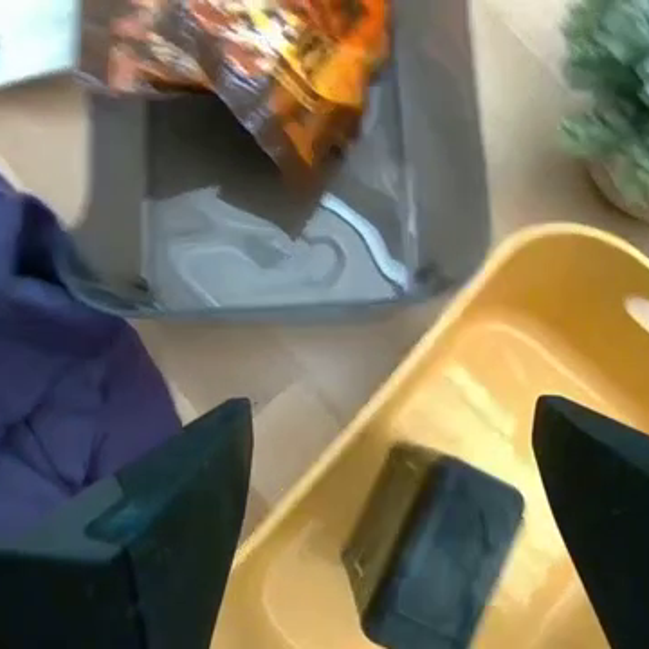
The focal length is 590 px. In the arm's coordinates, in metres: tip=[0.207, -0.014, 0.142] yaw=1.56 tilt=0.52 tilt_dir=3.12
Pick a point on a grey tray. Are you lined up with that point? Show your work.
Grey tray: pixel (202, 242)
Spot straight below the gripper: (372, 422)
Gap right in the picture ≈ -0.074 m
Gap up in the picture ≈ 0.081 m
Picture right, in the arm's axes = (cos(yaw), sin(yaw)) = (cos(1.56), sin(1.56)) = (0.011, 1.000)
Picture up, in the arm's axes = (-sin(yaw), cos(yaw)) = (-1.000, 0.011)
Move = gap right · picture right + gap up · picture up = -0.074 · (0.011, 1.000) + 0.081 · (-1.000, 0.011) = (-0.082, -0.073) m
New position = tip + move = (0.207, -0.014) + (-0.082, -0.073) = (0.125, -0.087) m
Length of the move = √((-0.082)² + (-0.073)²) = 0.110 m
Lined up (within 0.02 m)? 0.110 ≥ 0.02, so no
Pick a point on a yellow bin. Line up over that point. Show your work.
Yellow bin: pixel (539, 334)
Spot straight below the gripper: (372, 422)
Gap right in the picture ≈ 0.082 m
Gap up in the picture ≈ 0.040 m
Picture right, in the arm's axes = (cos(yaw), sin(yaw)) = (cos(1.56), sin(1.56)) = (0.011, 1.000)
Picture up, in the arm's axes = (-sin(yaw), cos(yaw)) = (-1.000, 0.011)
Move = gap right · picture right + gap up · picture up = 0.082 · (0.011, 1.000) + 0.040 · (-1.000, 0.011) = (-0.039, 0.082) m
New position = tip + move = (0.207, -0.014) + (-0.039, 0.082) = (0.168, 0.068) m
Length of the move = √((-0.039)² + 0.082²) = 0.091 m
Lined up to begin with (within 0.02 m)? 0.091 ≥ 0.02, so no
